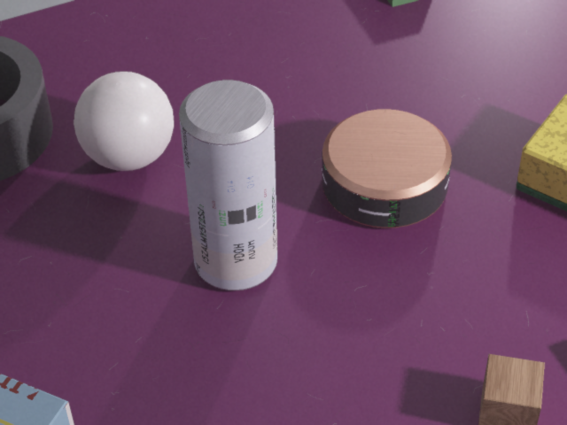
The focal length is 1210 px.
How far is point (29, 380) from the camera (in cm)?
71.7
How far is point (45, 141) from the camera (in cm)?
84.9
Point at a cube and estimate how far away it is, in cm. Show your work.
Pixel: (511, 391)
Opposite edges: (483, 389), (541, 396)
Apparent size = sqrt((541 - 483)^2 + (396 - 389)^2) = 58 px
True size: about 3.2 cm
Distance = focal length * true size / apparent size = 1210 * 3.2 / 58 = 66.8 cm
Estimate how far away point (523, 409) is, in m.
0.666
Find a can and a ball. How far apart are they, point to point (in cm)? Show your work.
Can: pixel (385, 168), depth: about 78.4 cm
Ball: pixel (123, 120), depth: about 78.8 cm
Offset in the image plane: about 17.3 cm
Depth offset = 78.8 - 78.4 = 0.4 cm
Distance = sqrt(offset in the image plane^2 + depth offset^2) = sqrt(17.3^2 + 0.4^2) = 17.3 cm
